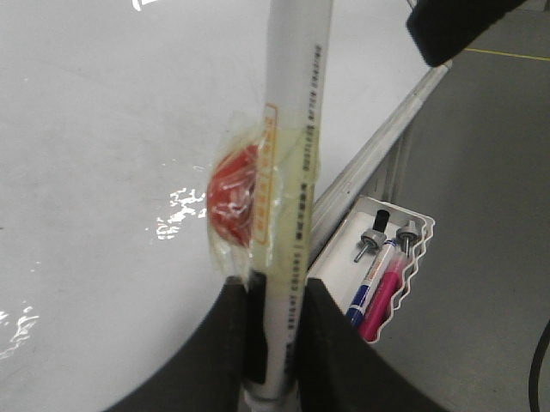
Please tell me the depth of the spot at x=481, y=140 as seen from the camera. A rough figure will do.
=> 220 cm
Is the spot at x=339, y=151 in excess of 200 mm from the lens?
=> Yes
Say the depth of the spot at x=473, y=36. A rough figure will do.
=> 15 cm
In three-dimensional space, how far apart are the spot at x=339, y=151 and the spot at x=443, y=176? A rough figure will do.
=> 178 cm
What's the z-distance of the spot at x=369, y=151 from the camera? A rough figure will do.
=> 34 cm
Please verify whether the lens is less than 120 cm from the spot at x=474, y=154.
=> No
